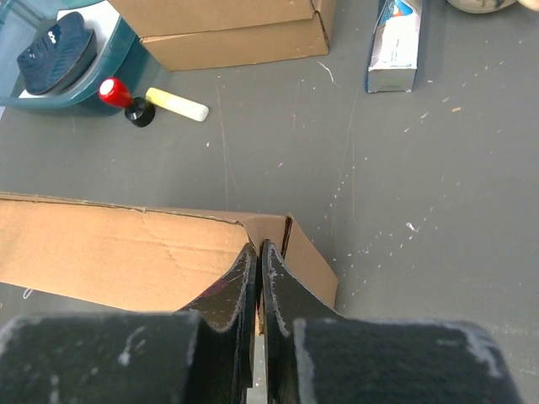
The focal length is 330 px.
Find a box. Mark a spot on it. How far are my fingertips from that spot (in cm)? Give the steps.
Where the fingertips would meet: at (261, 249), depth ≈ 14.9 cm
Box: at (396, 45), depth ≈ 33.7 cm
Ahead = object depth − fingertip depth = 33.7 − 14.9 = 18.8 cm
Right of the fingertips ≈ 13.4 cm
Down from the fingertips ≈ -18.4 cm
Distance = √(ahead² + right² + down²) = √(18.8² + 13.4² + (-18.4)²) = 29.5 cm
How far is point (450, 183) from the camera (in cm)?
31.9
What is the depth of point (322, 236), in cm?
35.1
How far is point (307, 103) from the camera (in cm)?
40.6
